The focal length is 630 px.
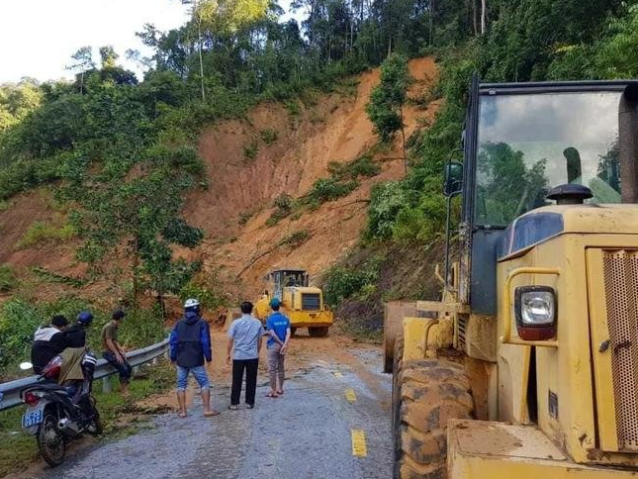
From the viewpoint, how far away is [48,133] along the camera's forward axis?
49.0 m

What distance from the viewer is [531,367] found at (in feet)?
11.2

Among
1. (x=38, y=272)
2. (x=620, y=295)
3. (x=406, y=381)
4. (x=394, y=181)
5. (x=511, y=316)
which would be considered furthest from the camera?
(x=394, y=181)

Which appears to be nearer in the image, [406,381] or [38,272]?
[406,381]

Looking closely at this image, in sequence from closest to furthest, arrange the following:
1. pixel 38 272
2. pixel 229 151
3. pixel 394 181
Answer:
1. pixel 38 272
2. pixel 394 181
3. pixel 229 151

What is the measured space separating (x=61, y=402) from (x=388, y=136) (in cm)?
3225

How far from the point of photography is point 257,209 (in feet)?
143

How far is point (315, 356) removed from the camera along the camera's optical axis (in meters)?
16.2

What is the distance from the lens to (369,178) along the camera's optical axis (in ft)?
127

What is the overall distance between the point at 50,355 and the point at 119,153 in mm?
15807

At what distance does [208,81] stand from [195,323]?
47212mm

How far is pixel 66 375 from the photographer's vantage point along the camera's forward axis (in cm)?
724

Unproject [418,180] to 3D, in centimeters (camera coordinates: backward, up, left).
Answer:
(-2765, 261, -442)

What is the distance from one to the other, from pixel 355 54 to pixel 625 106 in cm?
5202

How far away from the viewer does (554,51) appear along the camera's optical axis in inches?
816

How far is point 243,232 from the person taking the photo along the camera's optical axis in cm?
4085

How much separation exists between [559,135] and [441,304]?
173cm

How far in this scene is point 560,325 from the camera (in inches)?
111

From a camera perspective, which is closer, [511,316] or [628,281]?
[628,281]

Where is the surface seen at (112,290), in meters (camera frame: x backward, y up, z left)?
(-20.96, -1.70, 6.89)

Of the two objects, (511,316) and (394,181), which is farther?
(394,181)

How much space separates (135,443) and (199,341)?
5.82ft

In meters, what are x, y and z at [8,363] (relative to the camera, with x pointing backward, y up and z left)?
(-11.79, -2.32, 5.80)
